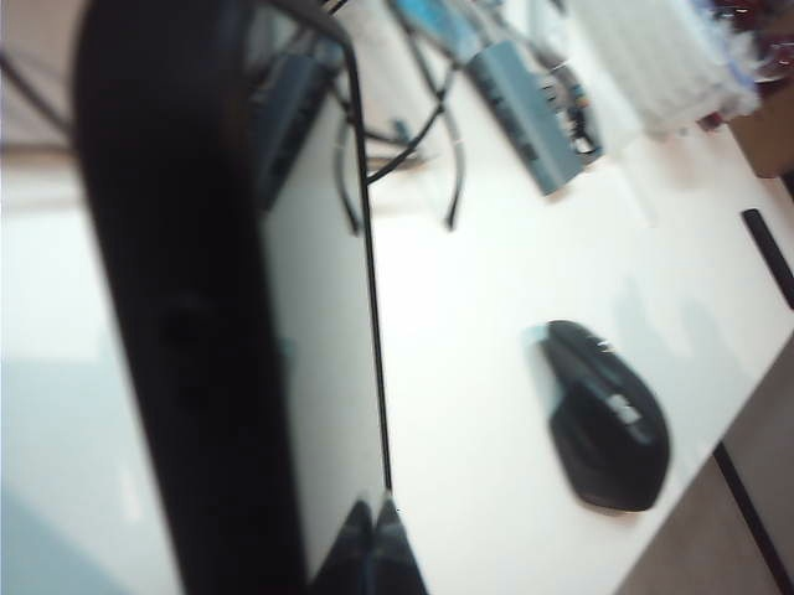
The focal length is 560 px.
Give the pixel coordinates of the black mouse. 604,423
